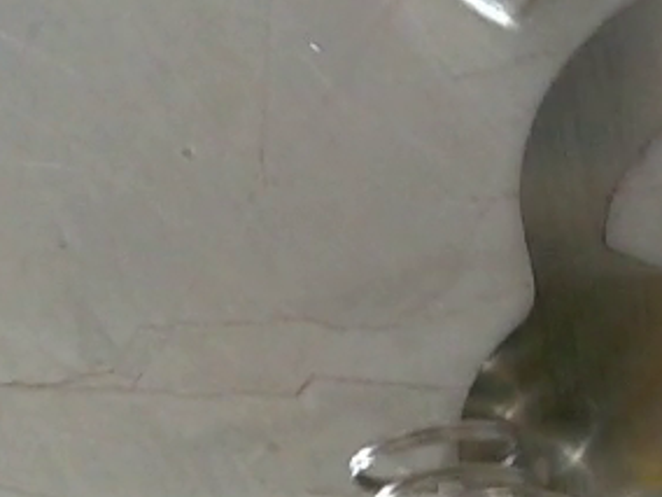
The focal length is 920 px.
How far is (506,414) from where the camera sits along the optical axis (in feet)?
0.406

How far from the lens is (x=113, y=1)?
122 millimetres

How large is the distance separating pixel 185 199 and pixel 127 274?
14 millimetres

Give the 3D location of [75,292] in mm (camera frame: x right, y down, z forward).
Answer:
(-37, 6, 132)

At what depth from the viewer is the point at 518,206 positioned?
0.386 feet

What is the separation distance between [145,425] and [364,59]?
61 mm

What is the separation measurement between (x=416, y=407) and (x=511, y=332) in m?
0.017

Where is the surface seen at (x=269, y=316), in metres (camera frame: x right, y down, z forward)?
(-0.009, 0.009, 0.127)

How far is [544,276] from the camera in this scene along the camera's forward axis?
0.390ft

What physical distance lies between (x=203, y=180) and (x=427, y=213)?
0.030m

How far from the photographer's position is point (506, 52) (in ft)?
0.374

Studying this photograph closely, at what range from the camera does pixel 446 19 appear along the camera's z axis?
0.376ft

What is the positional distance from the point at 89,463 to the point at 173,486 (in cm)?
1.3

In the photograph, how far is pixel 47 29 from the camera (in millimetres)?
124

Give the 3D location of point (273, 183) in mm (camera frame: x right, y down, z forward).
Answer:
(-8, -9, 123)

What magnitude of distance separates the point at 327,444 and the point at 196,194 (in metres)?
0.040

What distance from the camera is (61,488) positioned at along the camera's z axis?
5.47 inches

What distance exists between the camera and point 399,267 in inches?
4.81
